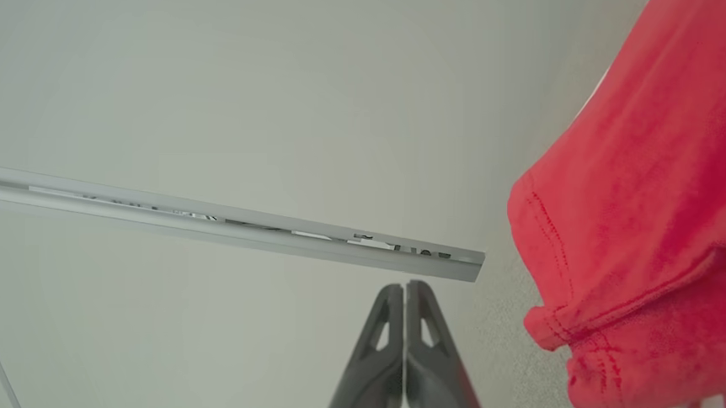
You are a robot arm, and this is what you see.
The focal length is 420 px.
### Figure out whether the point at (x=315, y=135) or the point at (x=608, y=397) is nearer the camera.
point at (x=608, y=397)

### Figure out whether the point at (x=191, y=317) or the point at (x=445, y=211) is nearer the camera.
point at (x=445, y=211)

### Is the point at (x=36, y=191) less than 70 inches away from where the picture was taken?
yep

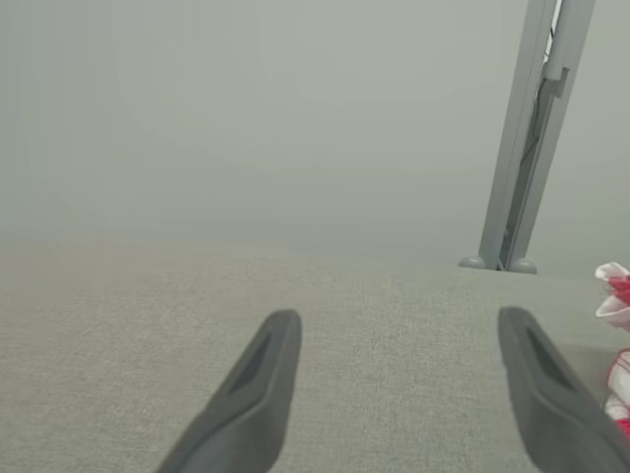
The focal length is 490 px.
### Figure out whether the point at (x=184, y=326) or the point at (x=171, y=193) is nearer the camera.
point at (x=184, y=326)

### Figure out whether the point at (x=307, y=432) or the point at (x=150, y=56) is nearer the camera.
point at (x=307, y=432)

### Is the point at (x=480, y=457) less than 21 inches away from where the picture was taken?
yep

